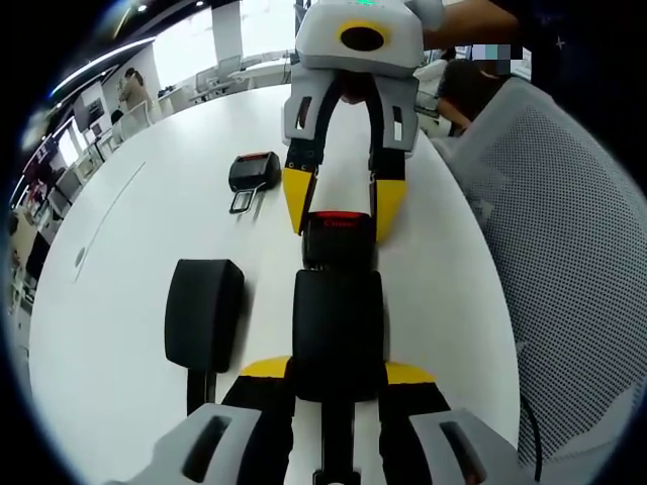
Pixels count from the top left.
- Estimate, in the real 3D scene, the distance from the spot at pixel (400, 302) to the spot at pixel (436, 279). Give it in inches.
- About 1.5 in.
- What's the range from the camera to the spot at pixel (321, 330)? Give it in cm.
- About 10.8 cm from the camera.
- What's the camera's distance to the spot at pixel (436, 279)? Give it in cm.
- Looks like 15.8 cm.
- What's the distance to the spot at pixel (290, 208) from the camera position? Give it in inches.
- 6.3 in or so.
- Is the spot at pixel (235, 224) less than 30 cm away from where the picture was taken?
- yes
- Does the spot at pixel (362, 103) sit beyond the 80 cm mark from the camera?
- no
